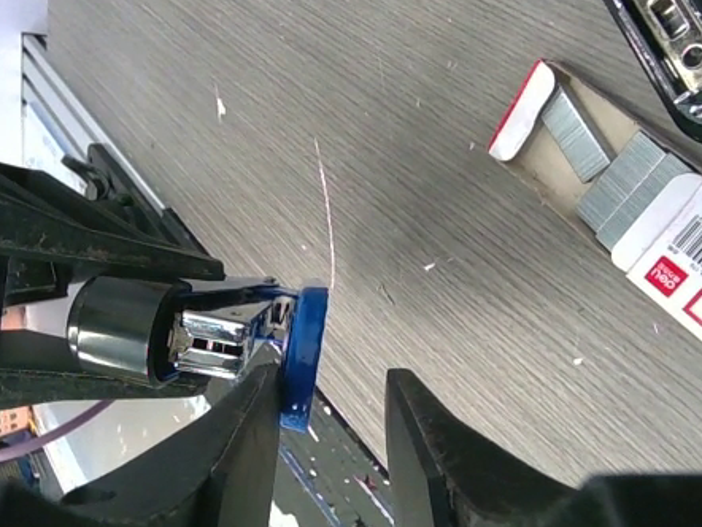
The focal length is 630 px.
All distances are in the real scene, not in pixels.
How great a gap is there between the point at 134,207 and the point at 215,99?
136 mm

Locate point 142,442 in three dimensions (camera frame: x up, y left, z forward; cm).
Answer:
(-17.4, 20.4, 59.4)

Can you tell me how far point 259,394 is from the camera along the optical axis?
0.386ft

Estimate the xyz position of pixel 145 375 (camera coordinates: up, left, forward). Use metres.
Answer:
(-0.027, 0.050, 0.150)

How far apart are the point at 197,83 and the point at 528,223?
261 millimetres

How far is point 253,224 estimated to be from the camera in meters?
0.389

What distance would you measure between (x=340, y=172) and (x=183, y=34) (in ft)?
0.577

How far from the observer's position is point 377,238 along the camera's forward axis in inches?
12.12

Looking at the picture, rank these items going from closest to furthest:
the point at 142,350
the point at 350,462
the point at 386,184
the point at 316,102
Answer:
1. the point at 142,350
2. the point at 386,184
3. the point at 316,102
4. the point at 350,462

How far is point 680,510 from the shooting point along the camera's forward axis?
0.033 m

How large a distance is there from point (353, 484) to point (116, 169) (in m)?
0.332

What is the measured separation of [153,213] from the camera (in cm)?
48.5

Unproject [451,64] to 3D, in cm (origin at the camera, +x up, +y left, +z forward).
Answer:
(8.1, -4.1, 26.0)

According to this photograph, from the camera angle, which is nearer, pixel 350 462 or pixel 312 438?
pixel 350 462

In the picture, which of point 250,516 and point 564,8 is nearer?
point 250,516

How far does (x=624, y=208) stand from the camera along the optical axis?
0.206 meters

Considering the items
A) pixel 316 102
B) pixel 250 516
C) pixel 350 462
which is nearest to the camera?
pixel 250 516

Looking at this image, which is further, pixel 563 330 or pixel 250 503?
pixel 563 330

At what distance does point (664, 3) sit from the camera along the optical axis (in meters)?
0.170

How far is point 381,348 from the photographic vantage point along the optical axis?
0.317 m

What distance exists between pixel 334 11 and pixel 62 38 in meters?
0.389

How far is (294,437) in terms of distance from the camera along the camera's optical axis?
38.9 cm

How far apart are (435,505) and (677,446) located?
0.181m
